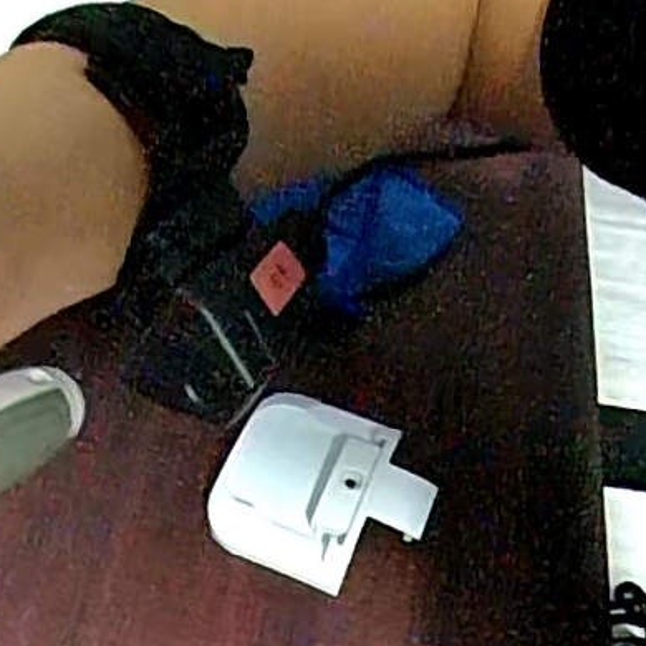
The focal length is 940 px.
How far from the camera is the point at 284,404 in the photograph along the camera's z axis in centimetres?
39.0

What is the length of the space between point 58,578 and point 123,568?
0.024 m

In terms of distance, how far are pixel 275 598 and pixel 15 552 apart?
98mm

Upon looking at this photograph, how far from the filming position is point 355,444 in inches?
14.79

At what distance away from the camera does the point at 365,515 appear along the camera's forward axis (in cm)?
35.2

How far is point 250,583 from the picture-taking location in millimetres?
349

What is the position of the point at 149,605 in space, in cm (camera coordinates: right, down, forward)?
(-6.3, 10.3, 33.8)

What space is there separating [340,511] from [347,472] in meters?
0.017

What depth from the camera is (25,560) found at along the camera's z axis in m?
0.342

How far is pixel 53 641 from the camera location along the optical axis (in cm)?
32.8

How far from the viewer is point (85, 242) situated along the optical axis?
217 mm

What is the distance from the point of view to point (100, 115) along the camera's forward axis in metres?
0.210

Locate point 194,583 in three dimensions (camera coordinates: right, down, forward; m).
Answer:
(-0.048, 0.097, 0.345)

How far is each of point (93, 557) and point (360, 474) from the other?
0.105 m

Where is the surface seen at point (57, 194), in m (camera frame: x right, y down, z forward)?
(-0.060, -0.029, 0.210)

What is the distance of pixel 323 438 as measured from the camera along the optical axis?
1.272ft

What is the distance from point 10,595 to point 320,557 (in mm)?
114
